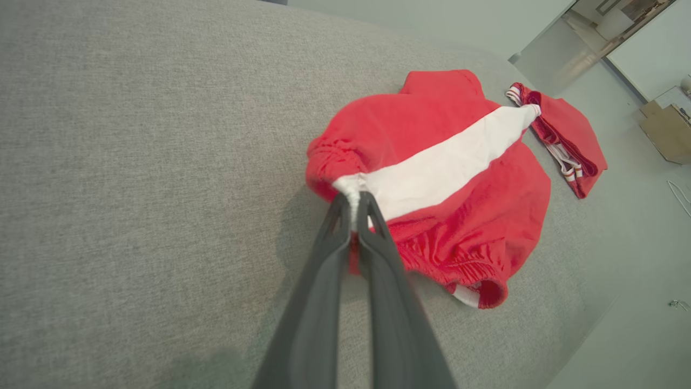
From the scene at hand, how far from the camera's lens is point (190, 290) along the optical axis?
0.14 metres

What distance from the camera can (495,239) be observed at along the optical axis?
202 millimetres

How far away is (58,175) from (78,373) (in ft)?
0.33

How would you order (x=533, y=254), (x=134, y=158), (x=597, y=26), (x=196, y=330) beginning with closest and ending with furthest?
(x=196, y=330) < (x=134, y=158) < (x=533, y=254) < (x=597, y=26)

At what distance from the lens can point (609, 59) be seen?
3.08 meters

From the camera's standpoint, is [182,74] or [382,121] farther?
[182,74]

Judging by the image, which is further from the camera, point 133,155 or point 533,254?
point 533,254

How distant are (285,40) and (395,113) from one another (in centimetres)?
16.3

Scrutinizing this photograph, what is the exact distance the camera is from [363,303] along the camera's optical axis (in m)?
0.17

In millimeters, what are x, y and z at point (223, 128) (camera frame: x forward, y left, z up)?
(190, 89, 41)

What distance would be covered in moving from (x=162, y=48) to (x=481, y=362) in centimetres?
35.2

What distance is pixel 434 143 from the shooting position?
19.7cm

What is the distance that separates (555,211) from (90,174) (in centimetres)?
44.5

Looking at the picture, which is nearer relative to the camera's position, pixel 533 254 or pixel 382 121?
pixel 382 121

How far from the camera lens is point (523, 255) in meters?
0.21

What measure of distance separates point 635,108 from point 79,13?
422.7cm

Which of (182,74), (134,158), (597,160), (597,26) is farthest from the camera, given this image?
(597,26)

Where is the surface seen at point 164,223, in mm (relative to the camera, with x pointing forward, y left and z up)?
(147, 103, -22)

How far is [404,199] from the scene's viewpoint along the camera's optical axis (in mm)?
152

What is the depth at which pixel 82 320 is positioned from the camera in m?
0.12

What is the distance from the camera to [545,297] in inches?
10.06

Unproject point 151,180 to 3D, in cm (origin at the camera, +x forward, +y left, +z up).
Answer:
(15.5, 11.7, 0.3)

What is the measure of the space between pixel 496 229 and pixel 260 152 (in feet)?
0.63
